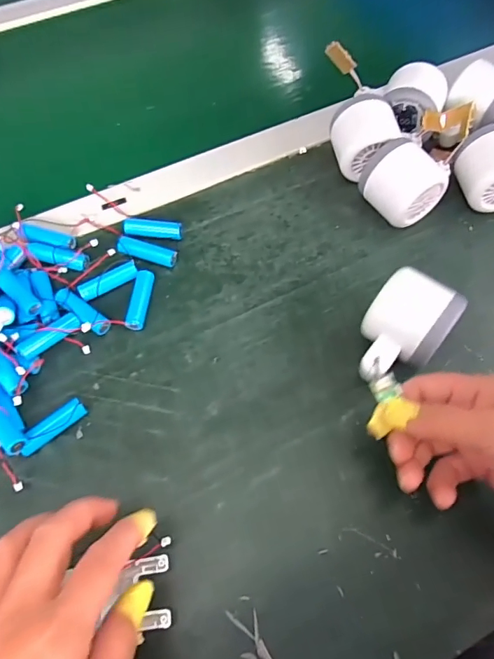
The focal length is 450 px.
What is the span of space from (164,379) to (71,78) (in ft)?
1.472

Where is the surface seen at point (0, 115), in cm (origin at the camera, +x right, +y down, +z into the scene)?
(-29.8, -25.8, 55.2)

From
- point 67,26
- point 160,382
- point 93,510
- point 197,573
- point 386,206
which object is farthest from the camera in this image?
point 67,26

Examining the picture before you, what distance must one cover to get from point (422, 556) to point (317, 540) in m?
0.068

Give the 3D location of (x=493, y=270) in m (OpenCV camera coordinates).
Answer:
(0.212, -0.050, 0.385)

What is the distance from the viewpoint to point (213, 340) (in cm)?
36.0

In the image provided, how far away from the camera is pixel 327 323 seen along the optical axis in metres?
0.368

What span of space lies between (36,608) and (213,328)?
0.220m

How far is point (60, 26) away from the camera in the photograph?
1.798 ft

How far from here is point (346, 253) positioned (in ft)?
1.311

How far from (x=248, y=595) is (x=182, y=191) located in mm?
345

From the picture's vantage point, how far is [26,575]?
209mm

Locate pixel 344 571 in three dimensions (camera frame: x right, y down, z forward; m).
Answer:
(0.063, 0.155, 0.281)

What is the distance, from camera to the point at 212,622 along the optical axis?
26.8 centimetres

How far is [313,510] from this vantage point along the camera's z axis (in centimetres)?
29.9

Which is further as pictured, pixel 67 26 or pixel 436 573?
pixel 67 26

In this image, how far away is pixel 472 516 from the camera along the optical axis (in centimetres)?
29.4

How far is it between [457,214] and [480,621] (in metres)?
0.328

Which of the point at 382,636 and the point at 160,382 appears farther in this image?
the point at 160,382

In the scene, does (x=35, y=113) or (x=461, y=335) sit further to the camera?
(x=35, y=113)

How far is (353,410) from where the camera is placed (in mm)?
331

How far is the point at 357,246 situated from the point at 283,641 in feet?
1.005

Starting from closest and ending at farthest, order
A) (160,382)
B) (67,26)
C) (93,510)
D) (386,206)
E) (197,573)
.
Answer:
(93,510) → (197,573) → (160,382) → (386,206) → (67,26)
